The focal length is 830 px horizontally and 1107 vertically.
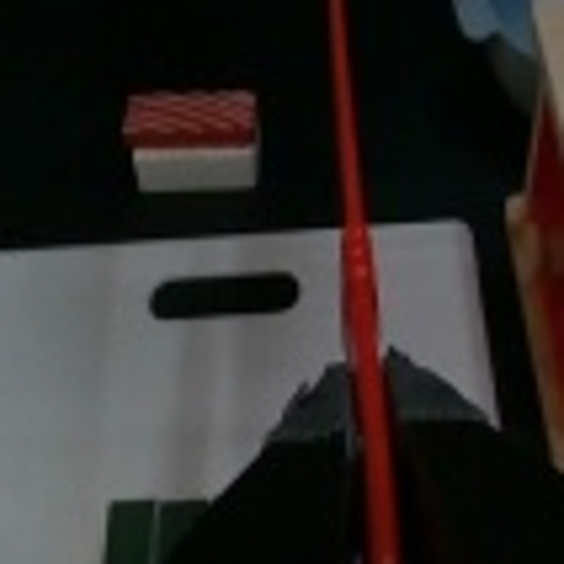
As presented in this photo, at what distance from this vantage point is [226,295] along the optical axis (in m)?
0.459

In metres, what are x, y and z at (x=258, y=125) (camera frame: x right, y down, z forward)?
(-0.014, -0.069, 0.495)

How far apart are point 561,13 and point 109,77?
0.981ft

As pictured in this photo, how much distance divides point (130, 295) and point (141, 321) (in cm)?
1.6

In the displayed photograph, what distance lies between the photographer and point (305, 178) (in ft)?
1.640

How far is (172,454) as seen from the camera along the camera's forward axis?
1.351 ft

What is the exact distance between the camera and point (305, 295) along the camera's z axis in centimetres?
45.5

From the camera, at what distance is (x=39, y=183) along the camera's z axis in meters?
0.513

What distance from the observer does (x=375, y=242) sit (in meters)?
0.470

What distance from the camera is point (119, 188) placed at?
50.6cm

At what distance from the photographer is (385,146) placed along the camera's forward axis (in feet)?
1.673

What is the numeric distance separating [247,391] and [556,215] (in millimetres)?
166

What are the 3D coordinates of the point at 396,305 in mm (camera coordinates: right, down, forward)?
(62, 10, 448)

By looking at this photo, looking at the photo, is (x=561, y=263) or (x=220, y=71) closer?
(x=561, y=263)

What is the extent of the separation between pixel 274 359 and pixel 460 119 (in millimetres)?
177

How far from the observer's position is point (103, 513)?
15.69 inches

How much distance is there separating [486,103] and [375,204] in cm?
9.9

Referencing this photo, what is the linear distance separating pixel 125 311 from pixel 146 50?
17.0 centimetres

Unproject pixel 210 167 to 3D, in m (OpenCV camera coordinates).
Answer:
(-0.041, -0.050, 0.493)

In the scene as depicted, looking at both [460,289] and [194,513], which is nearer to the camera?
[194,513]
